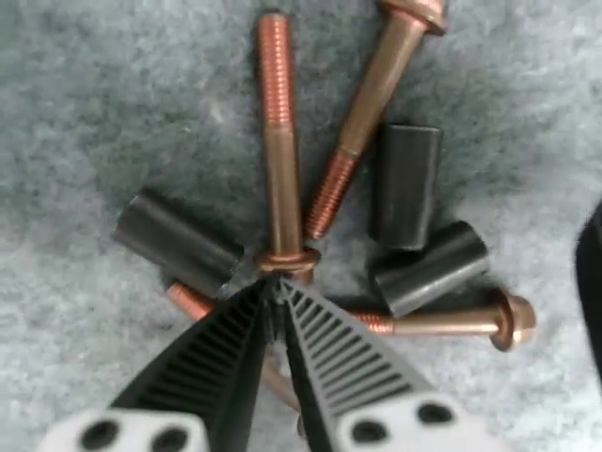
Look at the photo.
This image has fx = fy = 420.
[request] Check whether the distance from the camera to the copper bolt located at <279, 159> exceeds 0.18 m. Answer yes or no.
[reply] No.
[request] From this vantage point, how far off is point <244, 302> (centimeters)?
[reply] ~11.6 cm.
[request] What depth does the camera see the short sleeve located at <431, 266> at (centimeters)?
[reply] ~13.0 cm.
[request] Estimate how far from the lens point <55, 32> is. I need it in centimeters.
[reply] ~11.5 cm.
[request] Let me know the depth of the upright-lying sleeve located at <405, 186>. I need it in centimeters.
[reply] ~11.9 cm.
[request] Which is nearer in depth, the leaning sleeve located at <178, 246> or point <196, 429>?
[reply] Point <196, 429>.
